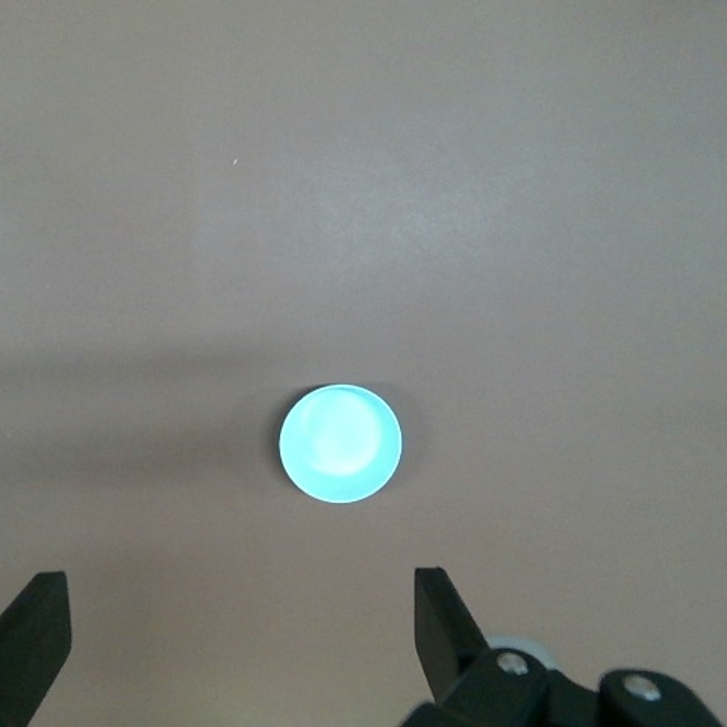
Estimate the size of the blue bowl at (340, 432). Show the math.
Real size ≈ 12.2 cm
Edge pixels: (279, 443), (400, 443)
Size in the image = 400 - 279 = 121 px
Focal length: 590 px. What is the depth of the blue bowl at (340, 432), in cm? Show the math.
Distance = focal length · real size / size in the image = 590 · 12.2 / 121 = 59.5 cm
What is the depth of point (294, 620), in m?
0.648
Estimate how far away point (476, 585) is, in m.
0.637
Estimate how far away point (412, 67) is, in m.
0.553
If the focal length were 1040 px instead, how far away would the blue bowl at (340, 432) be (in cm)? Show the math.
Distance = focal length · real size / size in the image = 1040 · 12.2 / 121 = 104.9 cm
